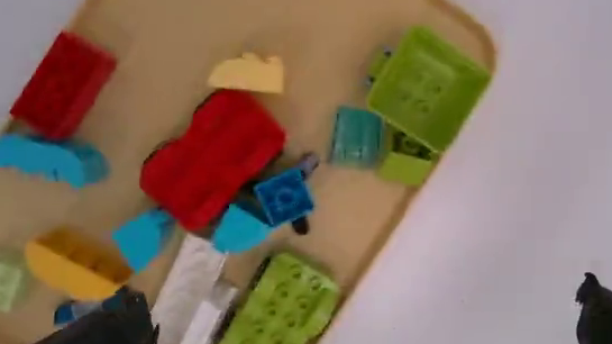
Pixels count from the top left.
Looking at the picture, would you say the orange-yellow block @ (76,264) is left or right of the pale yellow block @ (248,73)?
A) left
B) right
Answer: A)
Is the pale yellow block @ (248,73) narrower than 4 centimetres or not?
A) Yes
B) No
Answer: A)
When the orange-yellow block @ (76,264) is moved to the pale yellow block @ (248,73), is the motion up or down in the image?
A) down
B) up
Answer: B)
